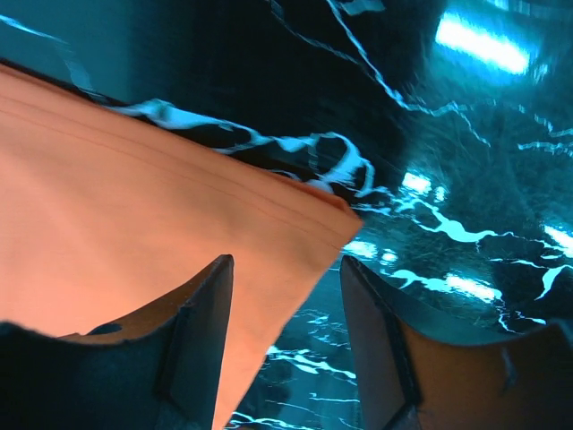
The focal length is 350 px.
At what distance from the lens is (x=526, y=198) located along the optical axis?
12.7cm

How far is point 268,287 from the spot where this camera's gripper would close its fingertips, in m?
0.031

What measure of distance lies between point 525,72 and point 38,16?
150mm

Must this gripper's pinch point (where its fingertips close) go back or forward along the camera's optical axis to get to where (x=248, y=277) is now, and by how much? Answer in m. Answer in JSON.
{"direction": "forward", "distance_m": 0.024}

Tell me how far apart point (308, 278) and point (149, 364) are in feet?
0.359

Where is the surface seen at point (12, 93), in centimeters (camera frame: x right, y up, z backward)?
(-10.2, 4.6, -12.7)

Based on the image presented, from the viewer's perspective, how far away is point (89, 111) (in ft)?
0.420

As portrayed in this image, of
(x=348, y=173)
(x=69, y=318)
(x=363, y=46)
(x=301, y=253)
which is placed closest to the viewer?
(x=363, y=46)

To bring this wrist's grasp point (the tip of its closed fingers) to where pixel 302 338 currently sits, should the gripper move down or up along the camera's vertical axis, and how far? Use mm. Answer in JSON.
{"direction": "down", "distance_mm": 52}

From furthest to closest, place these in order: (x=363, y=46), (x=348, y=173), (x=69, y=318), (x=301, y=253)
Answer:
(x=69, y=318)
(x=301, y=253)
(x=348, y=173)
(x=363, y=46)

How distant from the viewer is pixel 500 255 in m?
0.146

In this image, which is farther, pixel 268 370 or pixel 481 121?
pixel 268 370

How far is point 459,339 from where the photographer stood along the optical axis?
0.065 metres

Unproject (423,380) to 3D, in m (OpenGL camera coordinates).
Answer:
(0.023, -0.028, -0.061)

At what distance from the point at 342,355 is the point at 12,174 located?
198mm

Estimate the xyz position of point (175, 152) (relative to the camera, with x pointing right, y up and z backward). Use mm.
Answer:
(-44, 25, -135)

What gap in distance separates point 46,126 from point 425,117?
0.141 meters

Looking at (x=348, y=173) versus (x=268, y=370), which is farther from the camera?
(x=268, y=370)

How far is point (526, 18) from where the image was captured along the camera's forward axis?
9.2 cm

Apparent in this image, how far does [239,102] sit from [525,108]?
3.56 inches

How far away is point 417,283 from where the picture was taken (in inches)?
6.46

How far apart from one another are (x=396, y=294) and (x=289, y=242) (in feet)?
0.208

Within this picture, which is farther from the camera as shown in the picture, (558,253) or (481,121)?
(558,253)

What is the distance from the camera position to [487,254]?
147 mm

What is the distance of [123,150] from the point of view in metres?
0.137

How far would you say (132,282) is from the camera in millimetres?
195

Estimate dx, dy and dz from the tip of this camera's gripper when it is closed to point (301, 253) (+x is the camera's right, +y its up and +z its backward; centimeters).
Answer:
(0.7, 0.4, -0.8)
